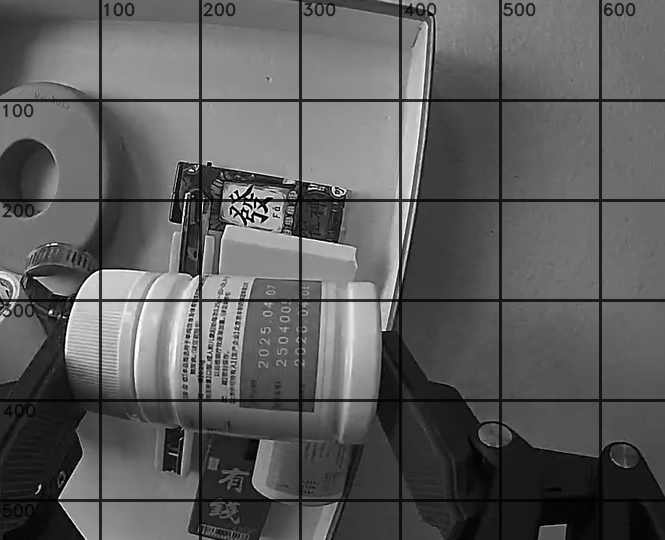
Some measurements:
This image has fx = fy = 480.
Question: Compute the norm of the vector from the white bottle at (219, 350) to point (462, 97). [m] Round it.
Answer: 0.15

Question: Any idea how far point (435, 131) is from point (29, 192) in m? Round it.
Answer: 0.18

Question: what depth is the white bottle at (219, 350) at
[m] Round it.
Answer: 0.10

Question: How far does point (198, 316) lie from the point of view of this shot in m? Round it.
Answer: 0.10

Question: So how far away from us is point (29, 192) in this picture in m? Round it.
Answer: 0.18

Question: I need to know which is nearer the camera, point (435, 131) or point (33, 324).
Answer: point (33, 324)

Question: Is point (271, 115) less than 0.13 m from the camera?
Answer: Nope

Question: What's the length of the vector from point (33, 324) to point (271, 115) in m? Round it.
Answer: 0.12

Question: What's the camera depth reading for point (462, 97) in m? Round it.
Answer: 0.19

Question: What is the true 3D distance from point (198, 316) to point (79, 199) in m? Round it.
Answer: 0.10

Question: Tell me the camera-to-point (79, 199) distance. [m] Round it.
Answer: 0.16

